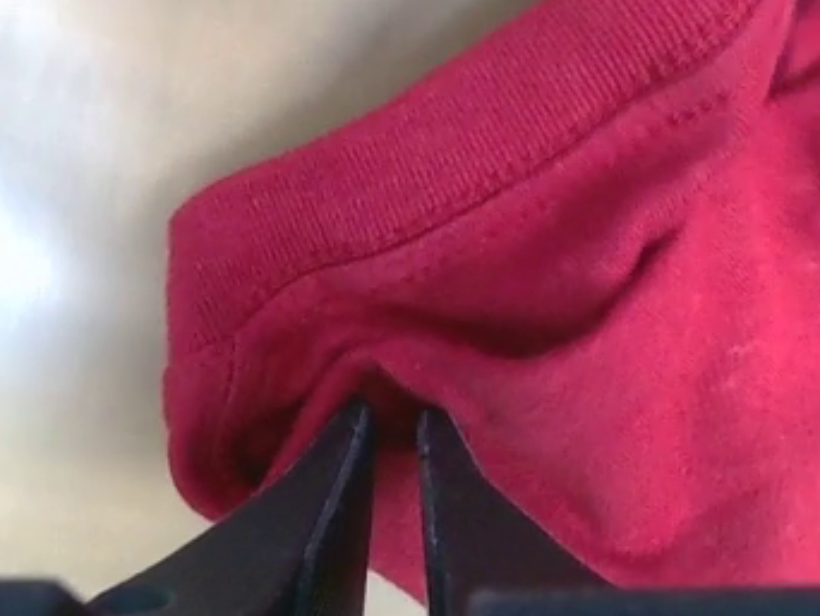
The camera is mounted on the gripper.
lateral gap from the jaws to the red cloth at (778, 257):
Right by 65 mm.
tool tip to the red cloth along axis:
27 mm.
